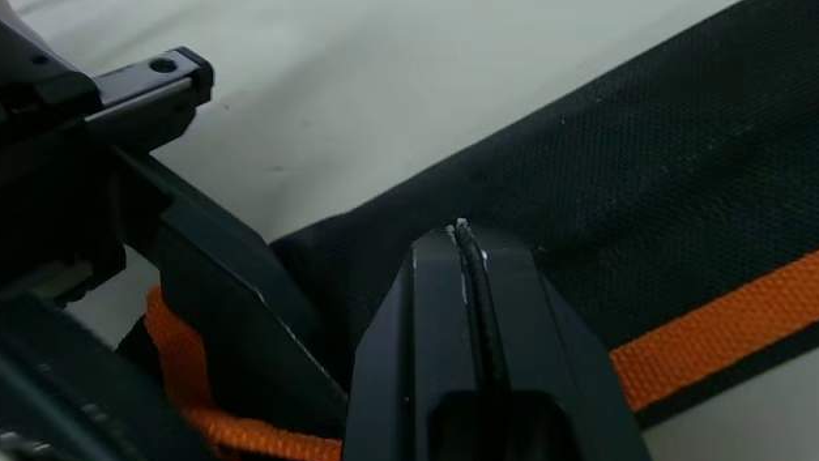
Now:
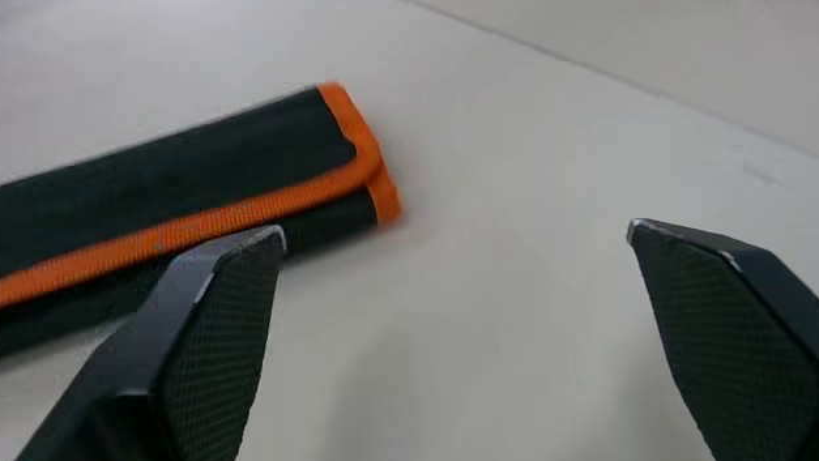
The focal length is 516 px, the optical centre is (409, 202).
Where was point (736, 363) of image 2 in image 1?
on the gripper
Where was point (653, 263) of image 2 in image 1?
on the gripper
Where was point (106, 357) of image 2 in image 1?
on the gripper
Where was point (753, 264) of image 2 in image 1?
on the gripper
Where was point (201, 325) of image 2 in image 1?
on the gripper
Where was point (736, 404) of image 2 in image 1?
on the gripper
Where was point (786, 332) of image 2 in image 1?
on the gripper
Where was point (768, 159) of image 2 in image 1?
out of view
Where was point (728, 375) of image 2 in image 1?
on the gripper
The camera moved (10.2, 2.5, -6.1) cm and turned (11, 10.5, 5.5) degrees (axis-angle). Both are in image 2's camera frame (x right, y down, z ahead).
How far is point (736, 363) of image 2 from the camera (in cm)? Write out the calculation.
Match in image 1: it moves with the camera, so can't triangulate
Depth ~ 7.0 cm
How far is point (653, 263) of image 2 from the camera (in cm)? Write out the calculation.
Match in image 1: it moves with the camera, so can't triangulate
Depth ~ 9.5 cm
